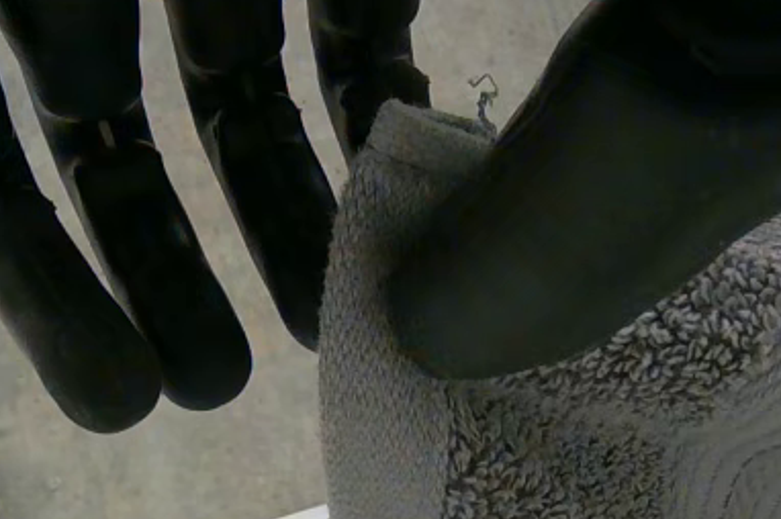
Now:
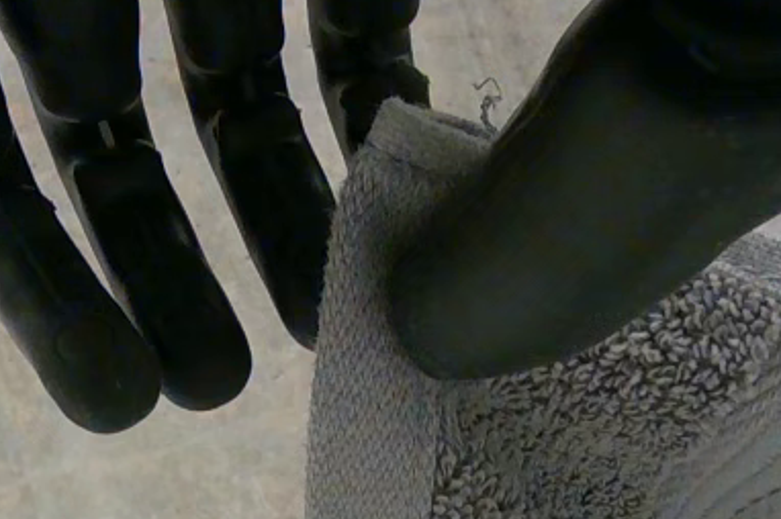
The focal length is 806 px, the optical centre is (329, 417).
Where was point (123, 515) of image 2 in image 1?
[174, 454]
